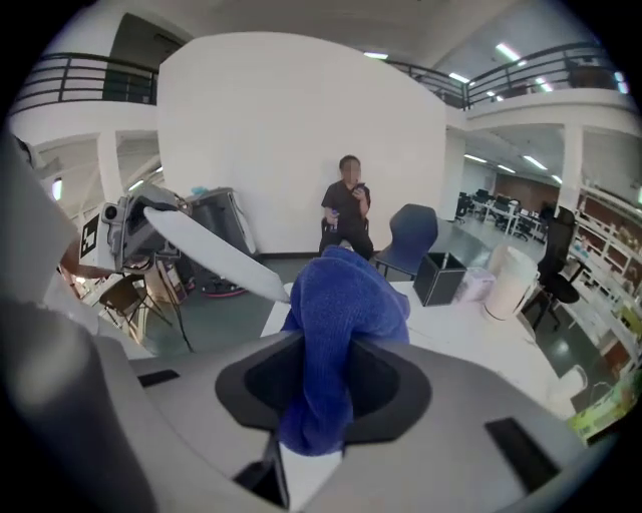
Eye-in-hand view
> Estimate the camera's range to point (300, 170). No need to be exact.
Around 5 feet.
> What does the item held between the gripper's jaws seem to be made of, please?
Soft, fuzzy fabric
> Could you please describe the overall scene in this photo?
A robotic gripper is seen up close in a bright indoor space that looks like a lab or office, with a white table in front of it. Someone in dark clothes sits on a chair against a large white wall, with an empty chair alongside. Desks, office chairs and shelves are visible to the right, and there are railings on an upper level.
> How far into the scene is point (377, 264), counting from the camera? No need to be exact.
Around 4 feet.
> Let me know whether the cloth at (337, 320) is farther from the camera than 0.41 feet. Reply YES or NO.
NO.
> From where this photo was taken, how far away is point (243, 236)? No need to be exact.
Around 5 feet.
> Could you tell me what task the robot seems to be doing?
Picking up or handling a towel
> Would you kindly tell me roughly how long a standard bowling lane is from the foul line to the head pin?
It is 60 feet, or about 18.3 metres, from the foul line to the head pin.
